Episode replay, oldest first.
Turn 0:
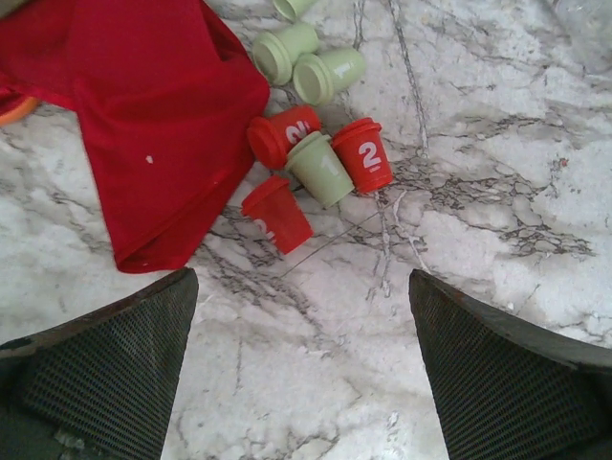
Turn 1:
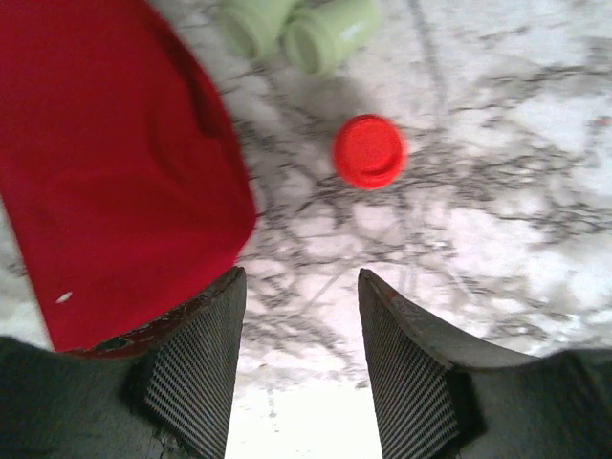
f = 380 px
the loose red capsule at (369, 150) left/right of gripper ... right
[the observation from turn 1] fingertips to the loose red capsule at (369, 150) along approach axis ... 6.7 cm
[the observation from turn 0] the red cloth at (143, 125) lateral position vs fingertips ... left 10.3 cm
